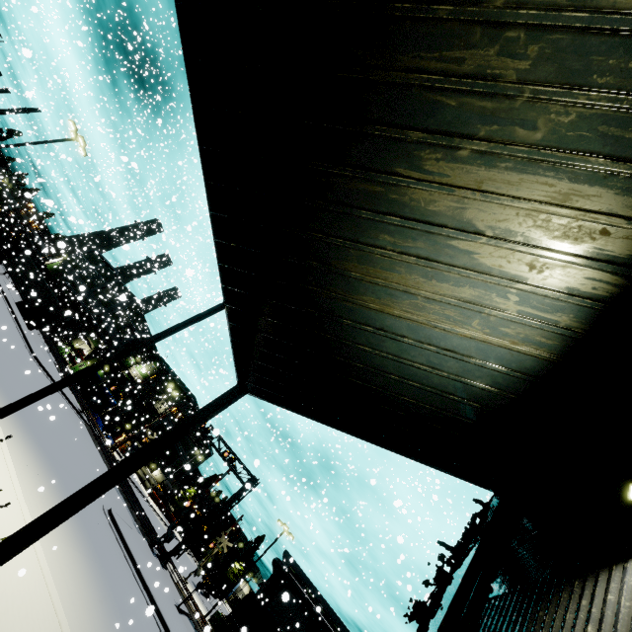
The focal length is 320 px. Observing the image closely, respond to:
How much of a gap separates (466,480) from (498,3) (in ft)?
25.4

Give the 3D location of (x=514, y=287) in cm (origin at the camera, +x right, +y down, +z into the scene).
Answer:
(251, -35, 398)

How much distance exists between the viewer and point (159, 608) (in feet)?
49.8

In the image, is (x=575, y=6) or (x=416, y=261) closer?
(x=575, y=6)

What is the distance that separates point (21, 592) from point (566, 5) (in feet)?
37.2

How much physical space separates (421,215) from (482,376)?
9.22 ft

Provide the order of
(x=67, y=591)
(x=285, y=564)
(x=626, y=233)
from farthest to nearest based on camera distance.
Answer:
1. (x=285, y=564)
2. (x=67, y=591)
3. (x=626, y=233)

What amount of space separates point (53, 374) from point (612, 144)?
3930 centimetres

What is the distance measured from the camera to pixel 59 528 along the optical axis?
10.5 meters

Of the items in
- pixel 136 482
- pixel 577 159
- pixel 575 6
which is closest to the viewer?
pixel 575 6

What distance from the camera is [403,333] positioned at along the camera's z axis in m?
5.08

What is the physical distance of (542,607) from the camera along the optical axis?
3.08 meters

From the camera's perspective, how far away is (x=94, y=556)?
12.0 m

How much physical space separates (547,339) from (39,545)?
38.0 feet

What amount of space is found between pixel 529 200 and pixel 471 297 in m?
1.35

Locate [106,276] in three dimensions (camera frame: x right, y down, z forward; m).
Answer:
(-44.49, -8.48, 67.00)

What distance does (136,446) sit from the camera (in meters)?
57.2

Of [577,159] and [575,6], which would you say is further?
[577,159]

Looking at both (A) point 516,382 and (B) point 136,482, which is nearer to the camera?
(A) point 516,382

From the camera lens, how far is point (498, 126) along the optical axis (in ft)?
10.2

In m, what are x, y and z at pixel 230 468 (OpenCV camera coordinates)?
(-7.58, 13.54, 28.05)

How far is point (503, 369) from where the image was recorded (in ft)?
15.7

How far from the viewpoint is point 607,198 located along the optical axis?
3.12 m
